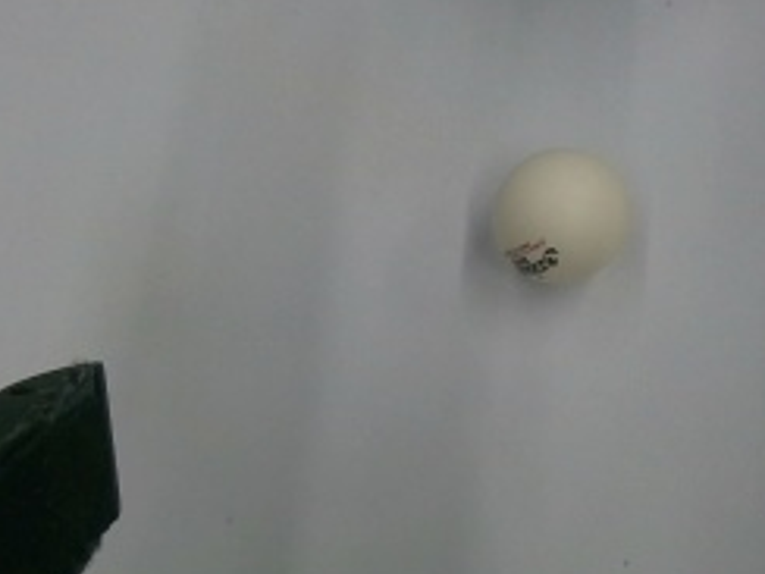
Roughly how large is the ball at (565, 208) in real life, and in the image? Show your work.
Physical size: about 3.9 cm
Endpoints: (530, 280), (591, 156)
Size in the image = sqrt((591 - 530)^2 + (280 - 156)^2) = 138 px
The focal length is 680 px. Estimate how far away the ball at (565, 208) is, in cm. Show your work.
Distance from the camera = focal length * physical size / size in the image = 680 * 3.9 / 138 = 19.2 cm
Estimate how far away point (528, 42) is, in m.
0.242
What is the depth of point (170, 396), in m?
0.244
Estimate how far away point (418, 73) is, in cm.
24.8
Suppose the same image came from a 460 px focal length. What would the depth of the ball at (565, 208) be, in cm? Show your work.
Distance from the camera = focal length * physical size / size in the image = 460 * 3.9 / 138 = 13.0 cm
